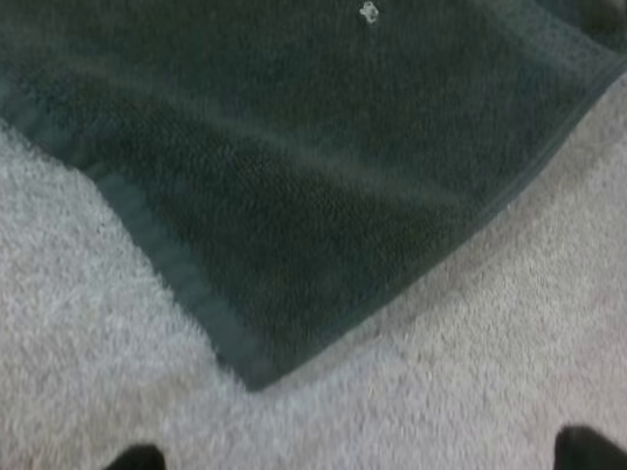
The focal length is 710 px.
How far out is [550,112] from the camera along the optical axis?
307mm

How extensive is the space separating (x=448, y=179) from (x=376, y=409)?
0.310 ft

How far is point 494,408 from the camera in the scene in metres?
0.272

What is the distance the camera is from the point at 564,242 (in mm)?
301

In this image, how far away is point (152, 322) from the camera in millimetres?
236

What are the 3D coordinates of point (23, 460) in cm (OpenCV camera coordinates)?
(-8.6, 6.7, 21.4)

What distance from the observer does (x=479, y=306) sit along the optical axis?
0.915 feet

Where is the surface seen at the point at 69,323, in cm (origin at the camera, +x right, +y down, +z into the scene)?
(-7.7, 2.8, 22.7)

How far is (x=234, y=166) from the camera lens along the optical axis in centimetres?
25.1

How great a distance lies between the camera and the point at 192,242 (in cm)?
24.4

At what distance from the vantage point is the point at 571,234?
0.303 m

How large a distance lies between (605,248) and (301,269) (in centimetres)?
14.1

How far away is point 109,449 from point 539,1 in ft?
0.843

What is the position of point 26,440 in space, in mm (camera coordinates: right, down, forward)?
(-86, 62, 216)

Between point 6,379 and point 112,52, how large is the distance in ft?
0.372

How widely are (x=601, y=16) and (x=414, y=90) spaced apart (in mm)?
111

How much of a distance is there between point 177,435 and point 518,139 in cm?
18.0

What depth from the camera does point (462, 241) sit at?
0.279 metres
